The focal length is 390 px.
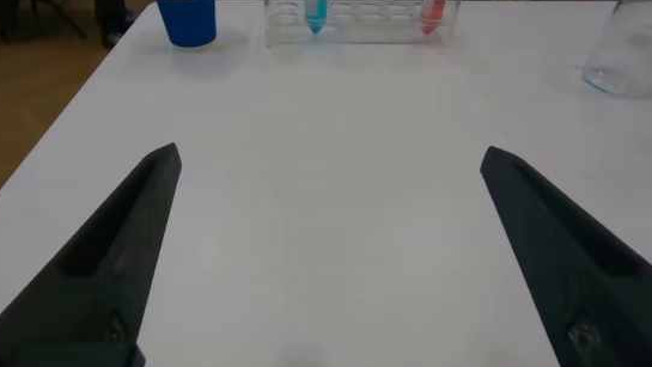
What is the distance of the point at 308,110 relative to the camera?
0.385 meters

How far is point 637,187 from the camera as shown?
0.329 meters

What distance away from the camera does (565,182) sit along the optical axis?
0.330 m

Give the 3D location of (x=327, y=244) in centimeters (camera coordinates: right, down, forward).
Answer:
(0.0, 4.2, 27.0)

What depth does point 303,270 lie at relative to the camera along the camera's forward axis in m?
0.254

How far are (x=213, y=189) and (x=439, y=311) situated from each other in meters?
0.184

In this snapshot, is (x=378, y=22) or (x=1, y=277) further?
(x=378, y=22)

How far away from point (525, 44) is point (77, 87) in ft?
6.077

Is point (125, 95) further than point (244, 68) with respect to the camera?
No

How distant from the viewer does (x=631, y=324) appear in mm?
73

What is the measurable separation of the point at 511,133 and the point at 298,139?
0.201 metres

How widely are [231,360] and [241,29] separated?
439 millimetres

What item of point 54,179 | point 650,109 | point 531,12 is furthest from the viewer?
point 531,12

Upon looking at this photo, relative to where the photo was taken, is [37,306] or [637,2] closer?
[37,306]

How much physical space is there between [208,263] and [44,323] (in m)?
0.191

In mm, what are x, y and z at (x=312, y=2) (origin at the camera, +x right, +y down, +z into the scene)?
(-16, -216, 454)

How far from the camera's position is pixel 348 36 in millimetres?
495

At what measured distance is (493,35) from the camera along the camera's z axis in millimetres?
532

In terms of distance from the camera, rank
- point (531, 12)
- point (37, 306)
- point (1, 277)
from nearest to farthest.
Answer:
point (37, 306), point (1, 277), point (531, 12)

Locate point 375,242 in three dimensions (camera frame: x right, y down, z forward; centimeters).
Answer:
(3.4, 4.1, 27.3)

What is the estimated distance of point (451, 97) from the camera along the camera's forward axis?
41.6 cm

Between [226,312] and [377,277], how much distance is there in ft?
0.318

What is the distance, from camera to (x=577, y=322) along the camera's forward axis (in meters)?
0.087
